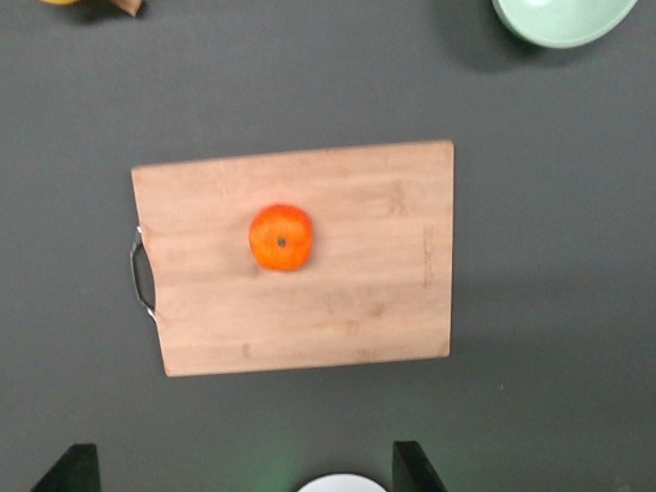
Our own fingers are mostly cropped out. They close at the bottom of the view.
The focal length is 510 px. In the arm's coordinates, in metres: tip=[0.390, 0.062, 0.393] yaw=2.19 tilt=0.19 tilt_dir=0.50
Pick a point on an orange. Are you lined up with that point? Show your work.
Orange: at (282, 239)
Spot straight below the gripper: (275, 254)
Offset right in the picture ≈ 0.008 m
Offset up in the picture ≈ 0.014 m
Picture right, in the arm's axes = (cos(yaw), sin(yaw)) = (cos(2.19), sin(2.19)) = (-0.580, 0.814)
Picture up, in the arm's axes = (-sin(yaw), cos(yaw)) = (-0.814, -0.580)
Move = offset right * picture right + offset up * picture up = 0.008 * (-0.580, 0.814) + 0.014 * (-0.814, -0.580) = (-0.016, -0.002) m
Goal = tip + move = (0.390, 0.062) + (-0.016, -0.002) = (0.374, 0.060) m
Length of the move = sqrt((-0.016)^2 + (-0.002)^2) = 0.016 m
Lined up (within 0.02 m)? 0.016 < 0.02, so yes
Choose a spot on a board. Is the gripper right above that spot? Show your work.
Board: at (379, 319)
Spot straight below the gripper: (275, 254)
Offset right in the picture ≈ 0.113 m
Offset up in the picture ≈ -0.091 m
Picture right, in the arm's axes = (cos(yaw), sin(yaw)) = (cos(2.19), sin(2.19)) = (-0.580, 0.814)
Picture up, in the arm's axes = (-sin(yaw), cos(yaw)) = (-0.814, -0.580)
Move = offset right * picture right + offset up * picture up = 0.113 * (-0.580, 0.814) + (-0.091) * (-0.814, -0.580) = (0.009, 0.145) m
Goal = tip + move = (0.390, 0.062) + (0.009, 0.145) = (0.399, 0.207) m
Length of the move = sqrt(0.009^2 + 0.145^2) = 0.145 m
Lined up (within 0.02 m)? 0.145 >= 0.02, so no
